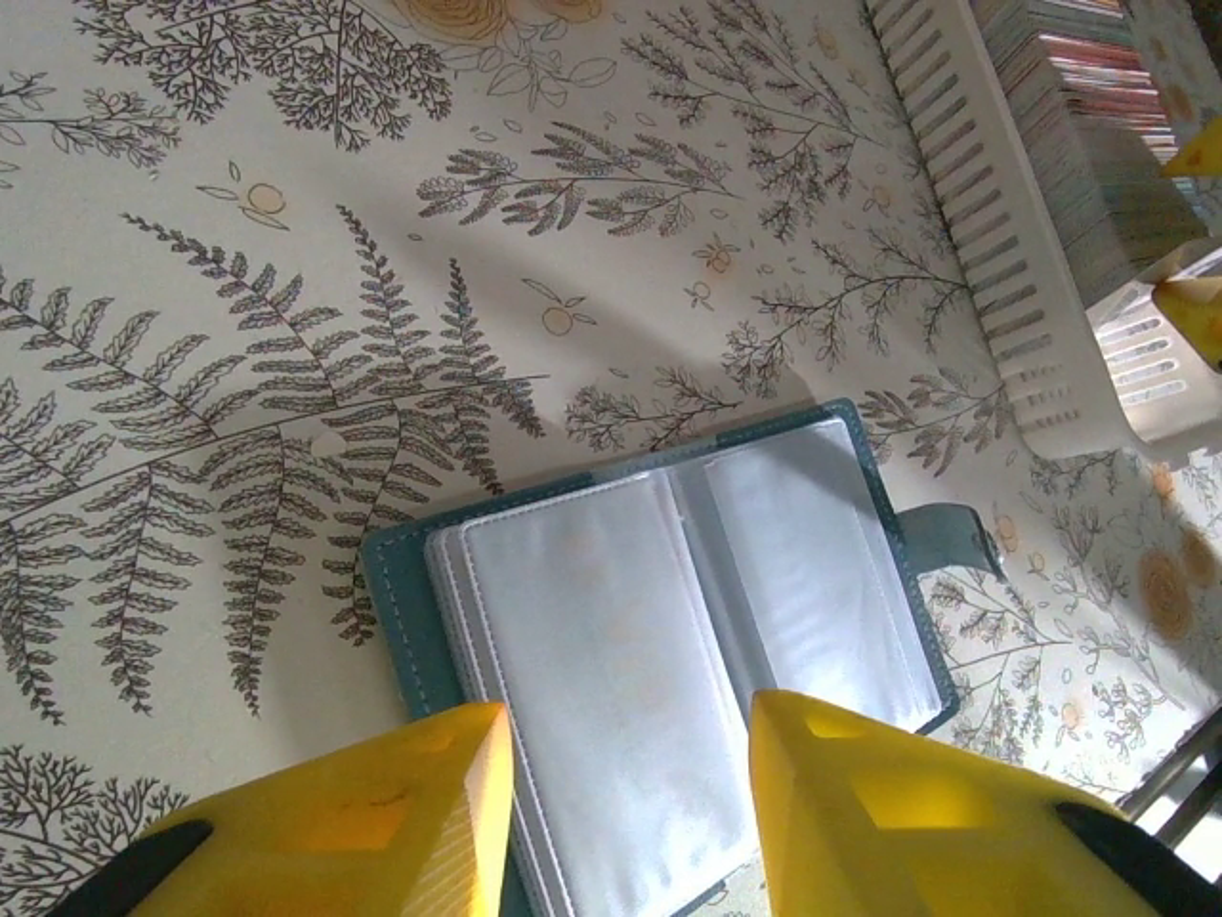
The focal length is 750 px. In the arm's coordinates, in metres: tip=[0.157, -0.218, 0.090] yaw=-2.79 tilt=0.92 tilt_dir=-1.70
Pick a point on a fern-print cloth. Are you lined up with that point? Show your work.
Fern-print cloth: pixel (354, 272)
Spot straight below the gripper: (442, 725)
Error right in the image: about -0.029 m
Error up in the image: about 0.100 m
Image right, in the arm's axes = (cos(yaw), sin(yaw)) = (cos(-2.79), sin(-2.79)) = (-0.939, -0.344)
Image up, in the arm's axes = (-sin(yaw), cos(yaw)) = (0.344, -0.939)
Move = error right * image right + error up * image up = -0.029 * (-0.939, -0.344) + 0.100 * (0.344, -0.939) = (0.062, -0.084) m
Goal = tip + move = (0.157, -0.218) + (0.062, -0.084) = (0.219, -0.302) m
Distance to move = sqrt(0.062^2 + (-0.084)^2) = 0.104 m
Lined up (within 0.02 m)? 0.104 >= 0.02, so no
